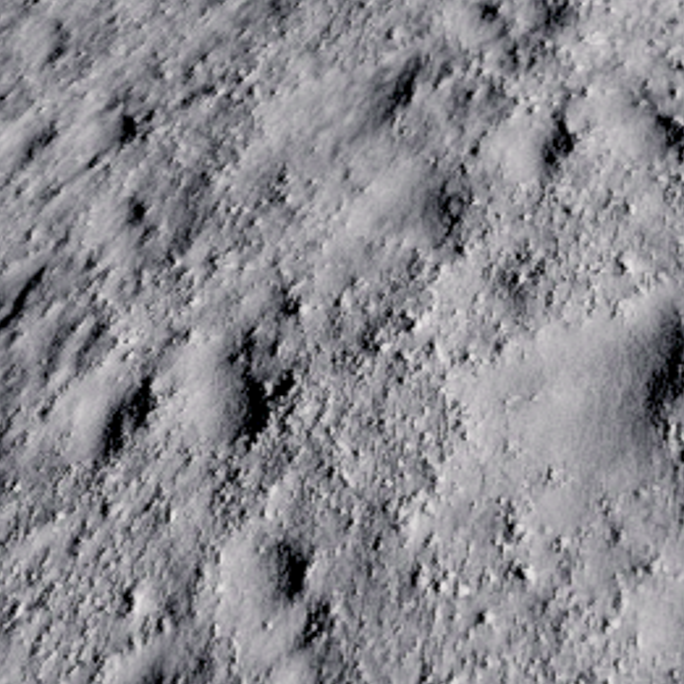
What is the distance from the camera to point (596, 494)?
548 cm

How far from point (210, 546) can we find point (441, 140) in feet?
12.8

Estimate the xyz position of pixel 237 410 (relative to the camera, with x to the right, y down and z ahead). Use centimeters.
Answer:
(-73, 46, 692)

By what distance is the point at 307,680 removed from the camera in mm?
5634

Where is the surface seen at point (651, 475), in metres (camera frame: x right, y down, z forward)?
(2.02, 0.86, 5.39)

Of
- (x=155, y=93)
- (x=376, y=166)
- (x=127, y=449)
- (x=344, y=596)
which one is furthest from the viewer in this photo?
(x=155, y=93)

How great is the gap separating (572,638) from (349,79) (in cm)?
586

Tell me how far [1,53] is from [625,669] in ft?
33.6

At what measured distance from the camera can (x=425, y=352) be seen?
653cm

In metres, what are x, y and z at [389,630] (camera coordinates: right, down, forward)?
(0.35, 1.71, 5.59)

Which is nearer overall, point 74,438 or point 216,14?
point 74,438

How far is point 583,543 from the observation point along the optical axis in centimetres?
535

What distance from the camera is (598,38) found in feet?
25.3

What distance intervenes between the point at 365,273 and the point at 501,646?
3.13 meters

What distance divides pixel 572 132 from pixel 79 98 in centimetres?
587

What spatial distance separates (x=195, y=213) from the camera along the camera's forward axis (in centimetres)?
834

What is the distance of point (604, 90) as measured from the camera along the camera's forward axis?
7.31m

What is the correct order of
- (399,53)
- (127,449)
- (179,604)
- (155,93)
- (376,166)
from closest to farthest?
(179,604)
(127,449)
(376,166)
(399,53)
(155,93)

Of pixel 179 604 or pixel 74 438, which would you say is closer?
pixel 179 604

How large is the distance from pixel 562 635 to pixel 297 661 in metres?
1.64

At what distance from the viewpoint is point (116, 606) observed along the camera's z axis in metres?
6.39

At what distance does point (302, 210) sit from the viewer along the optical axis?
785cm

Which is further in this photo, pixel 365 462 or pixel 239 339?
pixel 239 339
